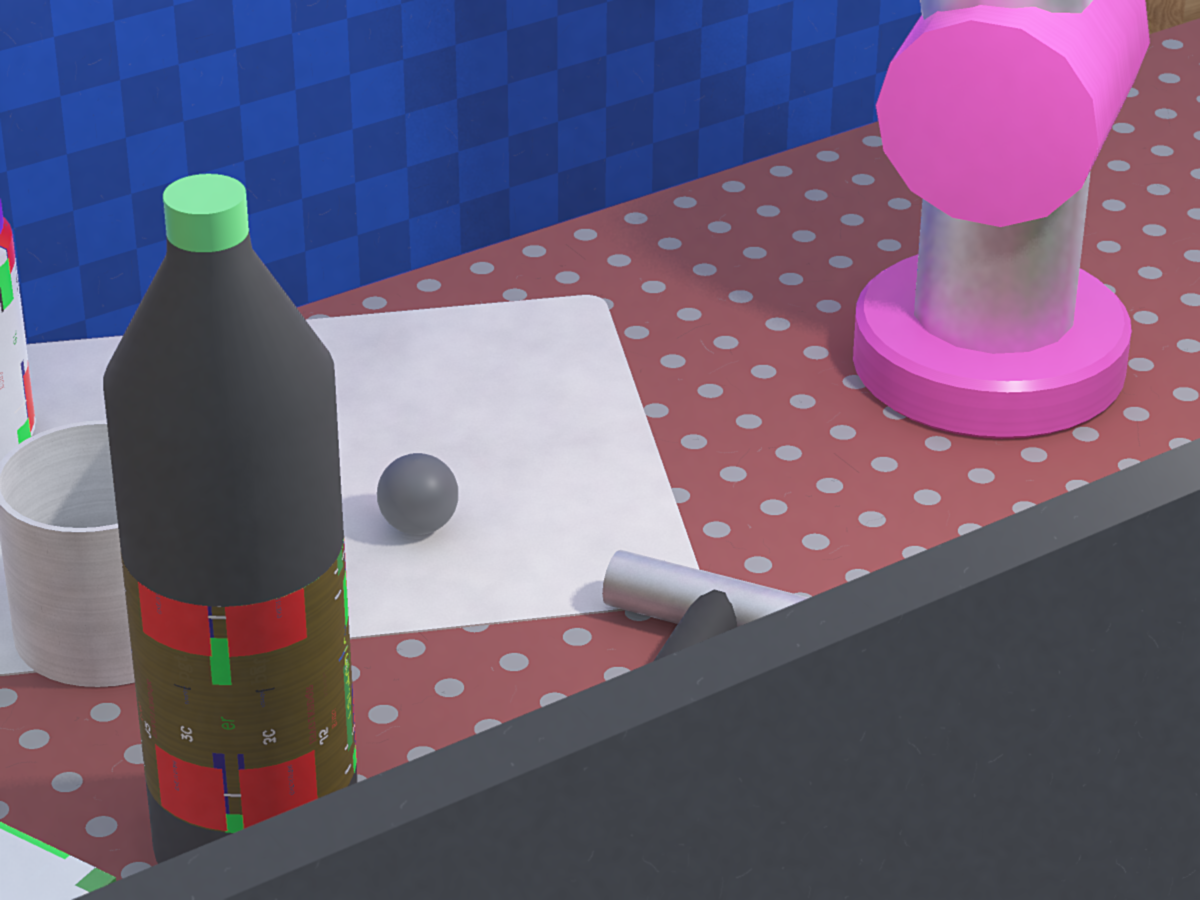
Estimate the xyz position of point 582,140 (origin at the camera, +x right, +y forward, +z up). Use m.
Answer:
(-0.012, 2.051, 0.218)

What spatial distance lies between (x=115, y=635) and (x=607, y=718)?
58.8 centimetres

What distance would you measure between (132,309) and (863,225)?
512 mm

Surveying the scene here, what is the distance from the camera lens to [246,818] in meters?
1.178

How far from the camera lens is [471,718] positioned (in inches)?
51.43

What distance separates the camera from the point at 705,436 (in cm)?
149.5

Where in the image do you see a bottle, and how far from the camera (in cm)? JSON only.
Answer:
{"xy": [229, 533], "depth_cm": 109.9}

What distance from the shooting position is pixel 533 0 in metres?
1.967

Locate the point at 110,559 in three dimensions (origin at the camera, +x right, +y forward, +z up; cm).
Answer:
(-21.6, 128.4, -4.8)

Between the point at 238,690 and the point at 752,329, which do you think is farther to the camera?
the point at 752,329

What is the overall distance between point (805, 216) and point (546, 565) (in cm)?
37.1

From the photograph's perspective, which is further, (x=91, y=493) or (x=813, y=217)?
(x=813, y=217)

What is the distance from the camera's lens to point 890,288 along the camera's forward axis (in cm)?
155.0

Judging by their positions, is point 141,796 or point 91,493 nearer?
point 141,796

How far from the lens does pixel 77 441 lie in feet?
4.419

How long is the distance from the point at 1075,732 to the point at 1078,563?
6.6 centimetres

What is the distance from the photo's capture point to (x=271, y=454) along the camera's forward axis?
108.6 cm

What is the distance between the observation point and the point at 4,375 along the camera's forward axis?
4.723 ft
